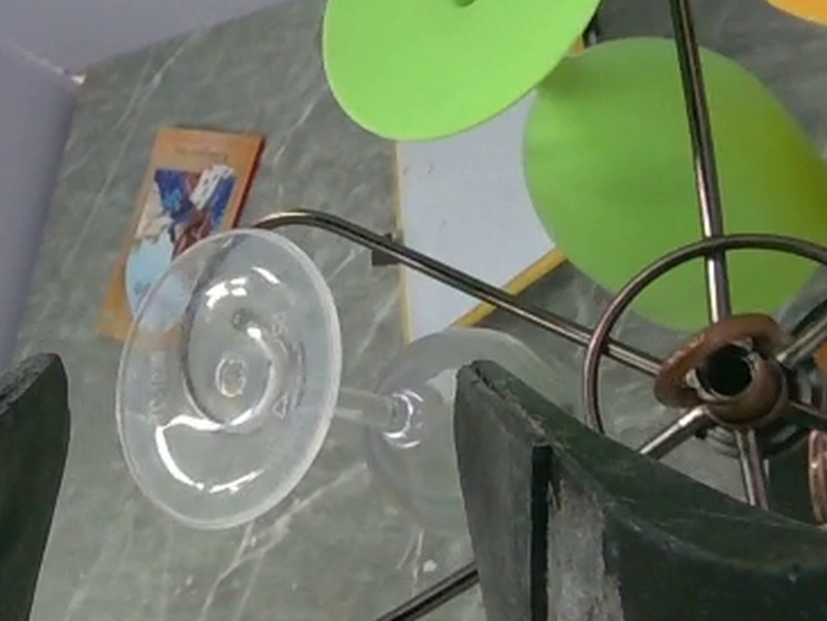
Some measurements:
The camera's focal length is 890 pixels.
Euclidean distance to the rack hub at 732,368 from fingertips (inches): 3.0
